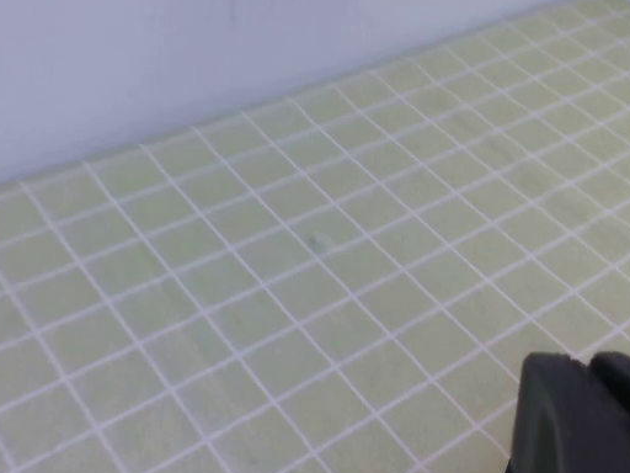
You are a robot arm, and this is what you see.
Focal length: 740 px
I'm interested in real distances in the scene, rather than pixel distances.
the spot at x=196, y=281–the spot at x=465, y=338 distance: 7 inches
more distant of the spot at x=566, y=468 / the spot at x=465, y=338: the spot at x=465, y=338
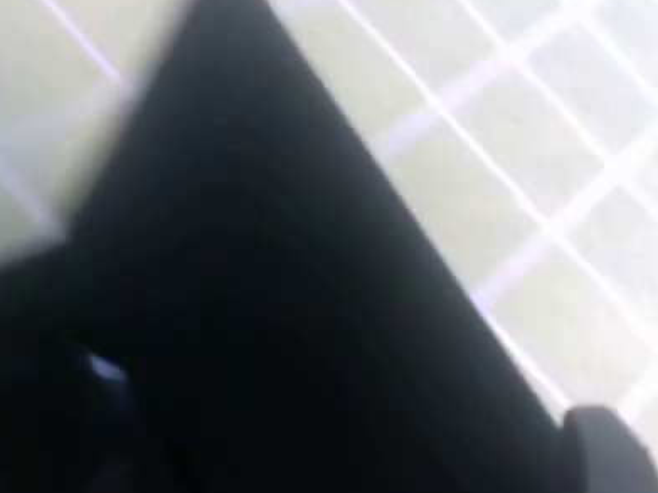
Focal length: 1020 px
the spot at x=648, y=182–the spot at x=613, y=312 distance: 2 inches
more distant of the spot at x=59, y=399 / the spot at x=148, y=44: the spot at x=148, y=44
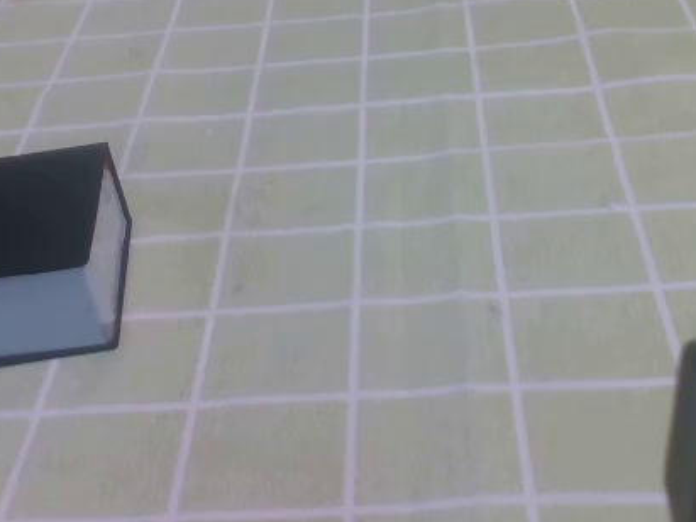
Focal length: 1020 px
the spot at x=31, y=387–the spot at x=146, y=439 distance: 2 inches
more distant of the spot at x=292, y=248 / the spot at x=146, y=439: the spot at x=292, y=248
